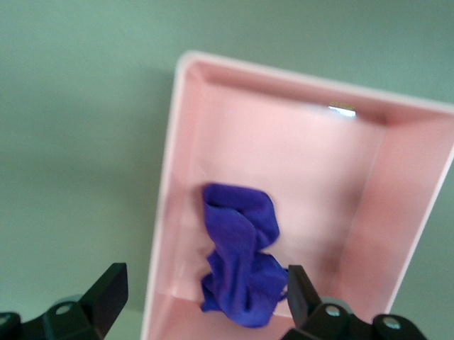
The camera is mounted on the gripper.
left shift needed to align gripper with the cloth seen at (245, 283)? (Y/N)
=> N.
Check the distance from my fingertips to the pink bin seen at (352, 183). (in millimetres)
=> 244 millimetres.
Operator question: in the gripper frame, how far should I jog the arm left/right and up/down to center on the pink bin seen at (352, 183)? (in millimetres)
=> Right 166 millimetres, up 23 millimetres.
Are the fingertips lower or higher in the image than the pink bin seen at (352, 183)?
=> Lower.
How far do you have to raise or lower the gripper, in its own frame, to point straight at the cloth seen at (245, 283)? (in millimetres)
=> Down 79 millimetres.
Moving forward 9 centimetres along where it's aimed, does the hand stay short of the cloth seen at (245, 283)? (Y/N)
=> Y.
